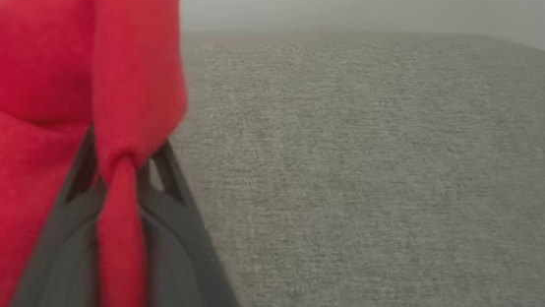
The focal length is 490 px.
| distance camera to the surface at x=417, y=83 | 21.3 cm |
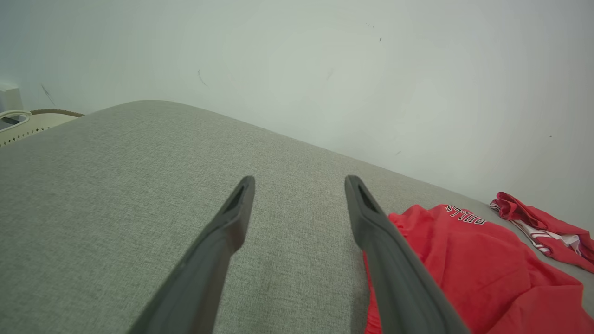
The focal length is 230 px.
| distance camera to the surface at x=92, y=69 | 54.1 cm |
